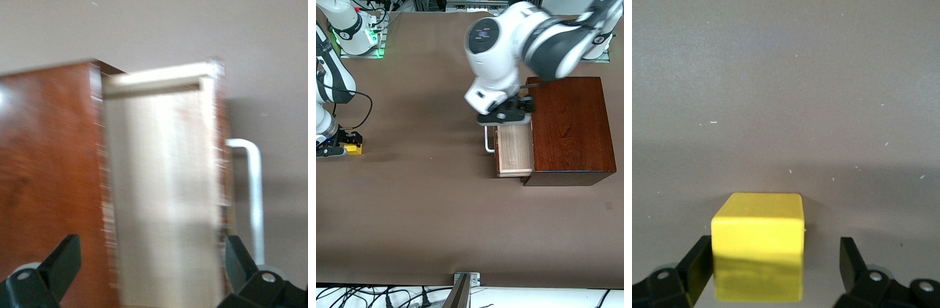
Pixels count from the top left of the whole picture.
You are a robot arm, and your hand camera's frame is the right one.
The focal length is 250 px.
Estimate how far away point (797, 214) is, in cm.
13.9
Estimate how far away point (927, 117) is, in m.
0.169
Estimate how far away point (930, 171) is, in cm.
17.5
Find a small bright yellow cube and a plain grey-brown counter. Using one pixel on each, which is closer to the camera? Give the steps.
Small bright yellow cube: at (758, 248), depth ≈ 13.2 cm
Plain grey-brown counter: at (794, 97), depth ≈ 16.9 cm
Comparison: 13.2 < 16.9
Answer: small bright yellow cube
